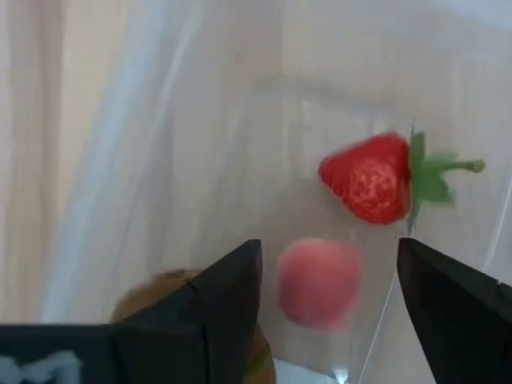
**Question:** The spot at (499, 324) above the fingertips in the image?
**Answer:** No.

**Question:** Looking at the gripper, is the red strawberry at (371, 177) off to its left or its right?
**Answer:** Easy: right.

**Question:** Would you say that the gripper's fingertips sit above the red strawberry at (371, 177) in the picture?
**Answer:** No.

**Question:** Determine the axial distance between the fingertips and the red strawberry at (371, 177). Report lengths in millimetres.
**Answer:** 12 millimetres forward.

